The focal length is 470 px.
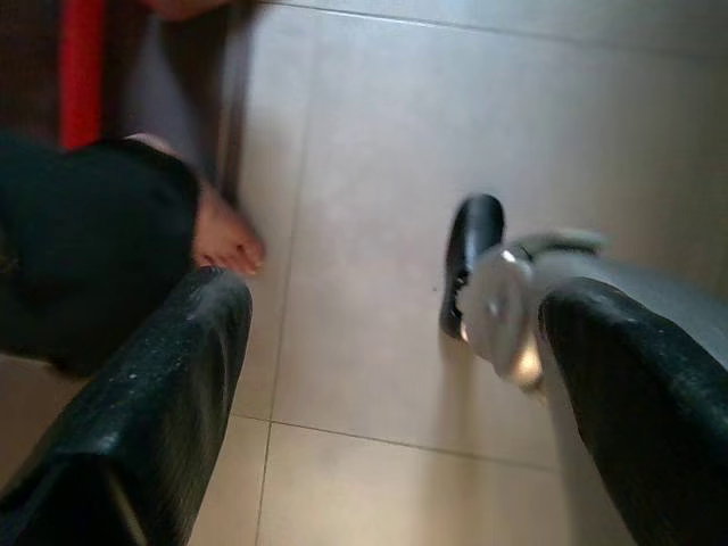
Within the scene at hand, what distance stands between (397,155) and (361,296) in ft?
0.648

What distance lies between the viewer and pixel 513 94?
23.81 inches

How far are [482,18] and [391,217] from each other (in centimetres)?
28.3

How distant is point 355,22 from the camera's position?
1.981ft

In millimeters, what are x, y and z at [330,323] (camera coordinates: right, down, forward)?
(-53, 73, 654)

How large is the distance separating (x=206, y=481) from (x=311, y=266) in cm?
57.0

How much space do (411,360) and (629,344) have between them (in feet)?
1.965

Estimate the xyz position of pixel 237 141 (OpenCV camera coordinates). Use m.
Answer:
(-0.174, -0.173, 0.616)

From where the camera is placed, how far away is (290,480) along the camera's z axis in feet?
2.259

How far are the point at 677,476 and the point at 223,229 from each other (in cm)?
57.0

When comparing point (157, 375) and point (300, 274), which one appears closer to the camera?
point (157, 375)

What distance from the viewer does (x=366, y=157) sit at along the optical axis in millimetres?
617

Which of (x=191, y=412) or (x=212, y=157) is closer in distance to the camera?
(x=191, y=412)

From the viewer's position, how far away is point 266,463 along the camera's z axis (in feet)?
2.249

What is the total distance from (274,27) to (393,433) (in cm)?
58.1

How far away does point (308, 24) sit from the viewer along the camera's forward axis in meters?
0.603

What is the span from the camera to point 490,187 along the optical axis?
0.618 meters

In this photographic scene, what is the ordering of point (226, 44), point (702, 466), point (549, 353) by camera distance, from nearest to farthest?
point (702, 466) → point (549, 353) → point (226, 44)

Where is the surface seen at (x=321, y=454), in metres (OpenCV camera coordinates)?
(-0.069, 0.269, 0.681)

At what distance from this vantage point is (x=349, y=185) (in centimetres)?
62.4

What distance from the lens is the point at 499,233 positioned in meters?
0.595

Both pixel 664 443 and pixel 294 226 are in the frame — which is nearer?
pixel 664 443

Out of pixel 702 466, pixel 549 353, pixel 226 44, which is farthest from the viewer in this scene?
pixel 226 44
